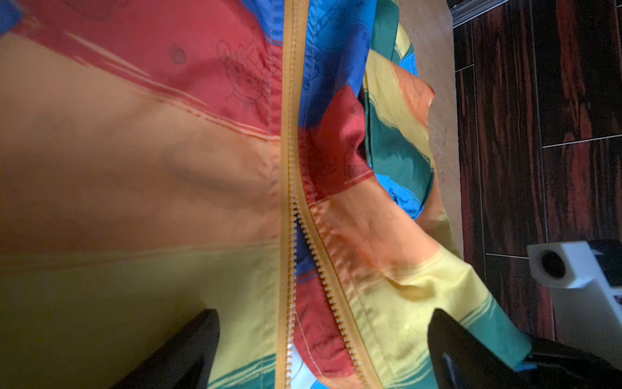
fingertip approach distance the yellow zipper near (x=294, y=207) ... 5.3 cm
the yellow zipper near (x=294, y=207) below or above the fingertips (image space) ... above
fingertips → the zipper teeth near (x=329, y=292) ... 3.2 cm
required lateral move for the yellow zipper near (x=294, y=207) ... left
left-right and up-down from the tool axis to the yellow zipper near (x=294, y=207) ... left: 1.4 cm; up: 2.5 cm
